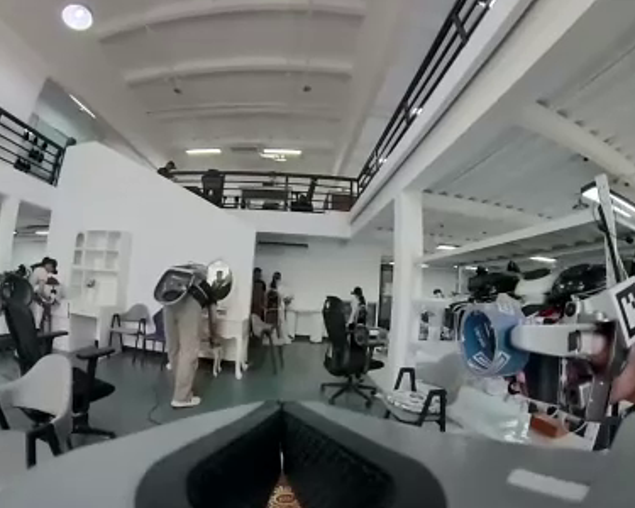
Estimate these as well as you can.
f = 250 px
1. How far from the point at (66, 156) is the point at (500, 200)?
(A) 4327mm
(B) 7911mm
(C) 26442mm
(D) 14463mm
B
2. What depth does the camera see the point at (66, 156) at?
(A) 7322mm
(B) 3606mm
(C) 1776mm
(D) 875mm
B
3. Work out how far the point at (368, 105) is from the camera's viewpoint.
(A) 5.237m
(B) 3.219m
A
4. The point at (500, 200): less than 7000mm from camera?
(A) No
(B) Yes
B
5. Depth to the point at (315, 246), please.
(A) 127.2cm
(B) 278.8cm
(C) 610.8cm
C
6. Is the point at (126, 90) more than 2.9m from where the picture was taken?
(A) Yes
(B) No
A
